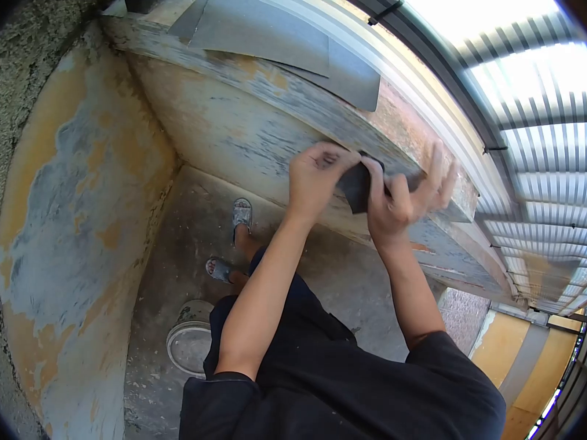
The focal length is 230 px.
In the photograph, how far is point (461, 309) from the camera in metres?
2.691

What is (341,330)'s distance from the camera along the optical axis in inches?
19.55

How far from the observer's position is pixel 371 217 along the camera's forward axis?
1.036 feet

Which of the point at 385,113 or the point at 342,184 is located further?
the point at 342,184

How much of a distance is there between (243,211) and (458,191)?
3.572ft

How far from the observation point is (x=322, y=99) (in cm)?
21.3

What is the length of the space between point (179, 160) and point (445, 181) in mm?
1096

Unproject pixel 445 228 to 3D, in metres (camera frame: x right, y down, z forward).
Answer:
(0.396, 0.022, 0.491)

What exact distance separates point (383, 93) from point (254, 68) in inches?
6.01

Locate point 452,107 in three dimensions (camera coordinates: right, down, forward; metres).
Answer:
(0.187, -0.131, 0.191)

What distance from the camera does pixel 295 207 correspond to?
317 mm

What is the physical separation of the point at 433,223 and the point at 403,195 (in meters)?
0.295

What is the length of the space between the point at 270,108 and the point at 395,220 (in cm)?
23.5

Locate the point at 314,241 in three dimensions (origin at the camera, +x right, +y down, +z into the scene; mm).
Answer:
(146, 149, 1545)

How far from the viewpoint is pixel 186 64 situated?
0.664 ft

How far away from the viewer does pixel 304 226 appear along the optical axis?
12.31 inches

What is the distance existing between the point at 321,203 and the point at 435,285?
254.4 cm

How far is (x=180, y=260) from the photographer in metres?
1.177

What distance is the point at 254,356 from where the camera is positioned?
1.001 ft
